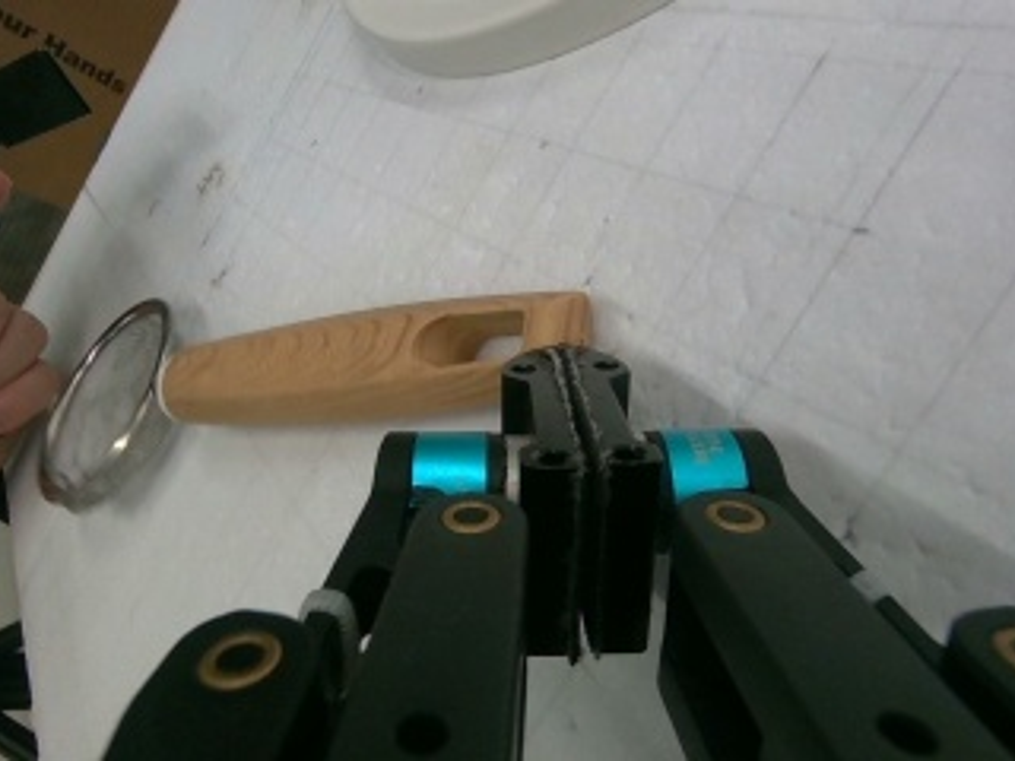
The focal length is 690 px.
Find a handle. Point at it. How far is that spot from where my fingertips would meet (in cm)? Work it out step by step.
Where the fingertips would meet: at (542, 419), depth ≈ 11.2 cm
Handle: at (382, 363), depth ≈ 11.9 cm
Forward = object depth - fingertip depth = 11.9 - 11.2 = 0.7 cm
Right of the fingertips ≈ -2.7 cm
Down from the fingertips ≈ -0.9 cm
Distance = √(forward² + right² + down²) = √(0.7² + (-2.7)² + (-0.9)²) = 2.9 cm
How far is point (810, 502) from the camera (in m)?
0.085
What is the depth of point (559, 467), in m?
0.071
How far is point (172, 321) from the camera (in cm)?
23.9
